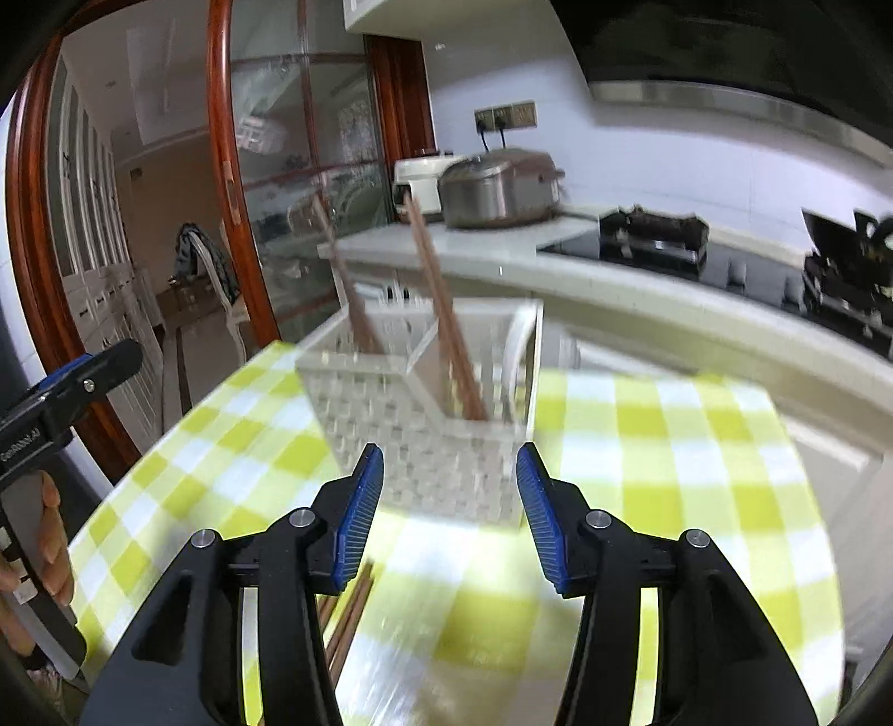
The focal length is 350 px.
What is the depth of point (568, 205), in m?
0.95
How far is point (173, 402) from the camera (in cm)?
192.4
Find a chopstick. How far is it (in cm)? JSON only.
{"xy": [447, 326], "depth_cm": 23.4}
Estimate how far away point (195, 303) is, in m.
4.21
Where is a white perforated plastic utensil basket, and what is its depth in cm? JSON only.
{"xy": [447, 464], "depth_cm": 21.5}
